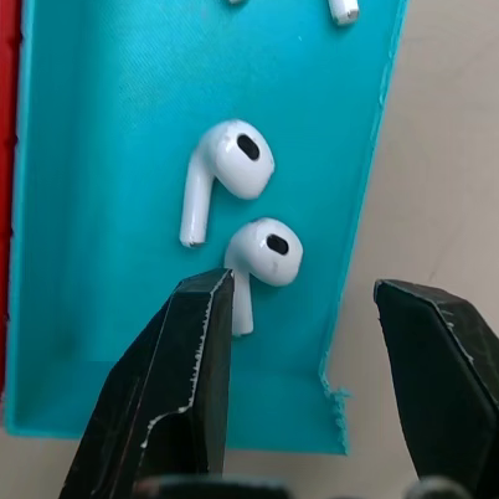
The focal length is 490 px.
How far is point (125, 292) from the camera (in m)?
0.122
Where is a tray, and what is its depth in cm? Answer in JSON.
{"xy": [138, 57], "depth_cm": 10.9}
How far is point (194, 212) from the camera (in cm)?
11.4
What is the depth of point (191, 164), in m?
0.112
